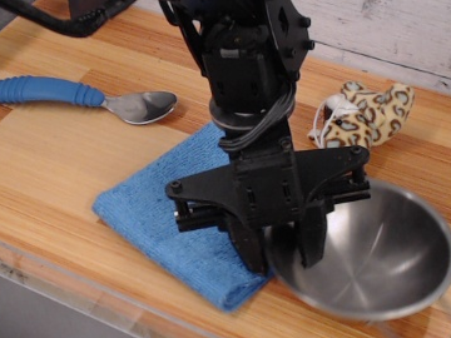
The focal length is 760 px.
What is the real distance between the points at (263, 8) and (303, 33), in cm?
4.8
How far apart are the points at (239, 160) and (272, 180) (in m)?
0.019
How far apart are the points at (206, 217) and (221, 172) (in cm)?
2.6
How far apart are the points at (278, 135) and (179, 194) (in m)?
0.073
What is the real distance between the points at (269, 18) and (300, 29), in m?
0.039
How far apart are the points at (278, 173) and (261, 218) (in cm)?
2.8
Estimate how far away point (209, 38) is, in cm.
33.7
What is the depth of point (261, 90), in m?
0.334
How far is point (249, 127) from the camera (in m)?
0.340
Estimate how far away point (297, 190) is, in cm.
34.7
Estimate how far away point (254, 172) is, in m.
0.337
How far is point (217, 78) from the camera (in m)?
0.338
